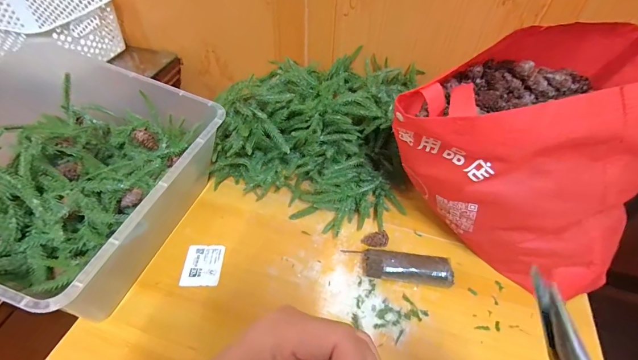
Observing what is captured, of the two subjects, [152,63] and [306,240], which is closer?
[306,240]

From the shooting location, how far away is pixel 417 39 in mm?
588

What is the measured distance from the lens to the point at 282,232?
47.6 cm

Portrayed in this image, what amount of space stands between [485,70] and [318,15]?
31.6 centimetres

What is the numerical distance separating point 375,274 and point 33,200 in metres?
0.38

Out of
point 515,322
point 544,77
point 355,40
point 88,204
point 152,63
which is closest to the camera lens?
point 88,204

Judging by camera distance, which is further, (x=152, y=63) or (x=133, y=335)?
(x=152, y=63)

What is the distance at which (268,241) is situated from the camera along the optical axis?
46.4cm

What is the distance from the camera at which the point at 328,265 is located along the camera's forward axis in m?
0.44

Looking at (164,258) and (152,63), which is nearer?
(164,258)

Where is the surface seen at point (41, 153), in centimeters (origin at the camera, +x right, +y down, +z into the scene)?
(-31.6, -3.0, 37.0)

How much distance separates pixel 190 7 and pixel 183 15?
0.085 ft

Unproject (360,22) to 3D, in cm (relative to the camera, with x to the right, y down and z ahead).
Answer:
(7.8, -29.3, 60.6)

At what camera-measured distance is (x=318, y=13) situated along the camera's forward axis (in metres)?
0.61

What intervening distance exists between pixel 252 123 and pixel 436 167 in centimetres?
27.4

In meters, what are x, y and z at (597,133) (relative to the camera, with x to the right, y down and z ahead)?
(0.289, -0.048, 0.337)

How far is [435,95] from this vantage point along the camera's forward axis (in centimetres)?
35.6

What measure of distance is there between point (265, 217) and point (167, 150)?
0.579 feet

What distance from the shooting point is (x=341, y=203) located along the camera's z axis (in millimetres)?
483

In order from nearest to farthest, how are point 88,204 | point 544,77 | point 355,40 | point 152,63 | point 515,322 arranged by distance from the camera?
point 88,204 < point 515,322 < point 544,77 < point 355,40 < point 152,63

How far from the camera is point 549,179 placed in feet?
1.18

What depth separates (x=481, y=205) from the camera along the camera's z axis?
405 mm

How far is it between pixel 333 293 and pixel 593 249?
31.9 centimetres
